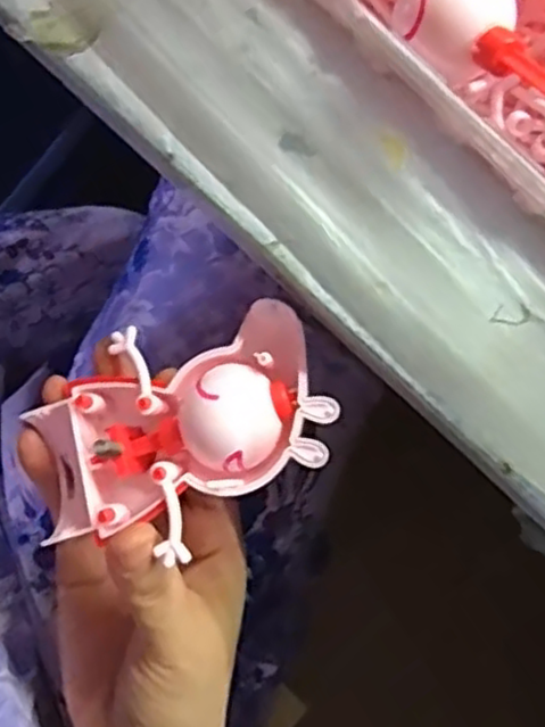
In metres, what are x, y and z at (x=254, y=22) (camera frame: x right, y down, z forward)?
(-0.006, -0.113, 0.244)

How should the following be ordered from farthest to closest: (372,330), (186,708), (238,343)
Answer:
(186,708), (238,343), (372,330)

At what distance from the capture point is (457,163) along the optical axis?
24.0 cm

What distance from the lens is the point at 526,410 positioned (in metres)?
0.236

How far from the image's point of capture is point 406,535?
961 millimetres

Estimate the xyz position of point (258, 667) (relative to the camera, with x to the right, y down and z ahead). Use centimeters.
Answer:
(-0.6, 13.3, 37.6)

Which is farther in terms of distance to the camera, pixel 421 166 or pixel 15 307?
pixel 15 307

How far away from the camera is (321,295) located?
24.1 centimetres

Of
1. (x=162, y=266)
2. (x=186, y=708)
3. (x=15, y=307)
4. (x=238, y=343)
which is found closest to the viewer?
(x=238, y=343)

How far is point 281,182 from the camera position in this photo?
24.0 centimetres

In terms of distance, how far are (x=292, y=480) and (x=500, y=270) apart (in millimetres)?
137

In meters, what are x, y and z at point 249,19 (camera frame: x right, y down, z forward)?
(-0.008, -0.114, 0.243)

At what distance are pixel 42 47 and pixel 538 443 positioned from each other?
0.648 ft

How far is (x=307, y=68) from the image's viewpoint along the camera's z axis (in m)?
0.243

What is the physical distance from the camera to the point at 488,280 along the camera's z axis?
240 millimetres

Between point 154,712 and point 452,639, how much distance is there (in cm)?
73.2

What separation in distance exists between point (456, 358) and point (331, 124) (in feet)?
0.275

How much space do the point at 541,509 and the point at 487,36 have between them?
13.8 centimetres

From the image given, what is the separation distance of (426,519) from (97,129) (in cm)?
58.8

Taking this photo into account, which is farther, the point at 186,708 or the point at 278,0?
the point at 186,708

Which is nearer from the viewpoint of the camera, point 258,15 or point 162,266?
point 258,15

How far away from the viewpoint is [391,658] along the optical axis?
3.142ft

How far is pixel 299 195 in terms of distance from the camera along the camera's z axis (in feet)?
0.790
